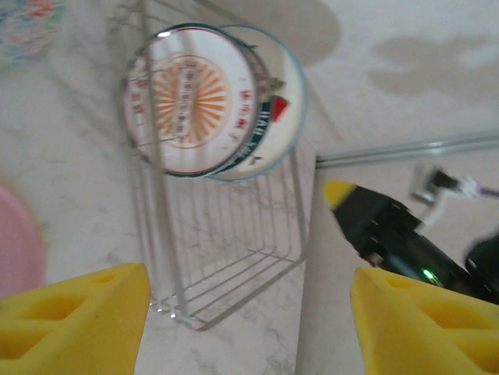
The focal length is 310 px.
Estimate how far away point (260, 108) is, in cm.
36.0
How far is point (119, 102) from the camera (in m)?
0.40
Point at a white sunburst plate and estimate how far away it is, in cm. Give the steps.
Position in the image: (224, 108)
Opposite edges: (198, 24), (214, 170)
Apparent span = sqrt((214 - 198)^2 + (170 - 24)^2) = 147 px
Actual span ≈ 17.1 cm
Distance from the camera = focal length * actual span / apparent span = 310 * 17.1 / 147 = 36.1 cm
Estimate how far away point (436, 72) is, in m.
0.57
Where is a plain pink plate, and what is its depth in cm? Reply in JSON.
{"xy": [23, 254], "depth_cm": 27.0}
